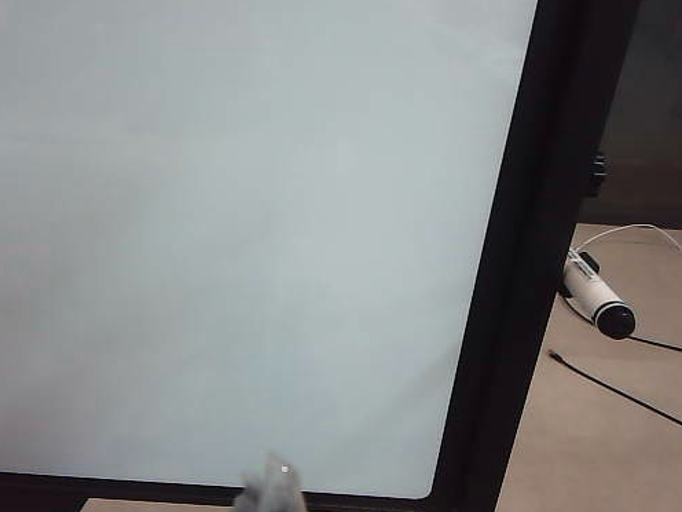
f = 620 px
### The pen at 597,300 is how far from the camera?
27.5cm

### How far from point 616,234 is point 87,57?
241.7cm

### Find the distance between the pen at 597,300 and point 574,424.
131.6cm

